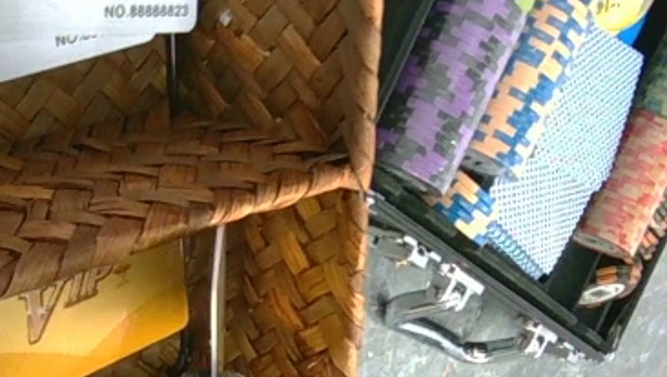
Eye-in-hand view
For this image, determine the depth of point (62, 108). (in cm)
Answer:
That's 21.2 cm.
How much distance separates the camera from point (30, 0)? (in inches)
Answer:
Roughly 6.8 in.
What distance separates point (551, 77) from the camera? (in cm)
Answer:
Maybe 31.3 cm.
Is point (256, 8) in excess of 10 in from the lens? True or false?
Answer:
False
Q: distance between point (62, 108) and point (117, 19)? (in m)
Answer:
roughly 0.037 m
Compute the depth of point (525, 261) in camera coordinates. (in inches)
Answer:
Roughly 15.4 in.
